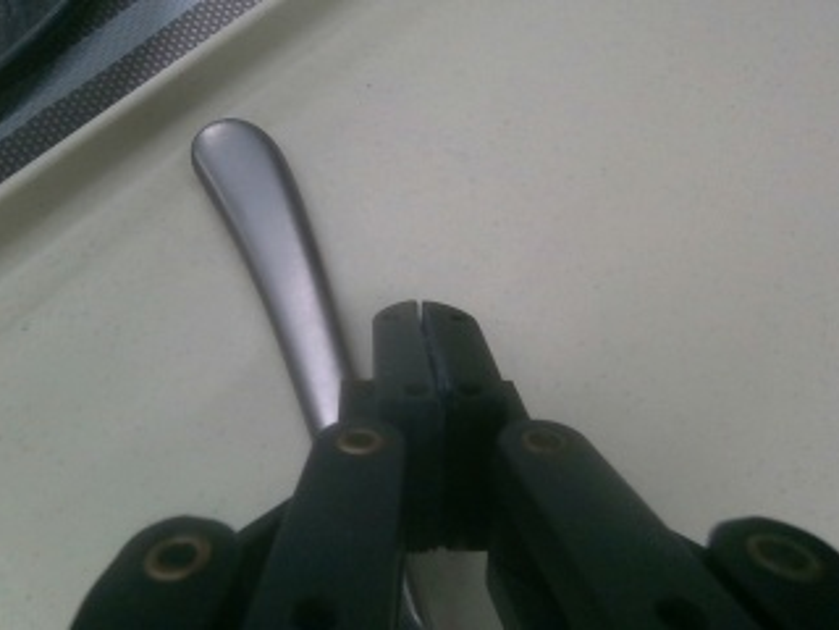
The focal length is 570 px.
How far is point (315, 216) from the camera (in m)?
0.126
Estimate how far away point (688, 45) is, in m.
0.146
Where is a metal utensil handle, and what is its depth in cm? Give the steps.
Pixel: (266, 248)
Edges: (256, 281), (318, 254)
Apparent size = √((318 - 256)² + (281 - 254)²) = 68 px
Real size ≈ 1.4 cm
Distance = focal length × real size / apparent size = 570 × 1.4 / 68 = 11.7 cm
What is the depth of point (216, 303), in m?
0.119
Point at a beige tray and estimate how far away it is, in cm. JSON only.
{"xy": [662, 198], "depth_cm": 13.2}
